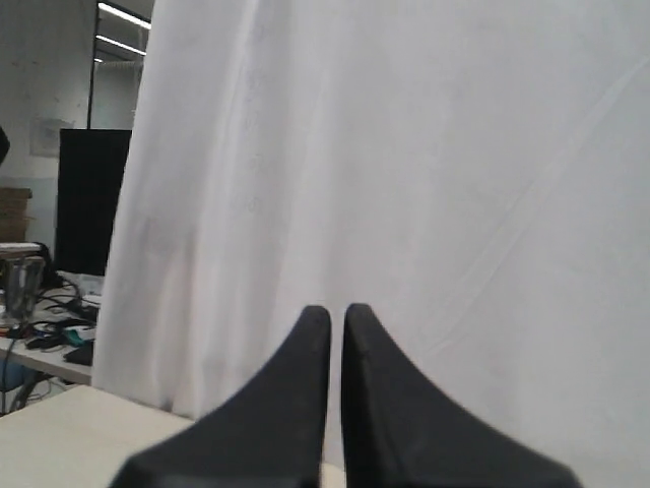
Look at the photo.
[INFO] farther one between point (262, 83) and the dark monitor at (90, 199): dark monitor at (90, 199)
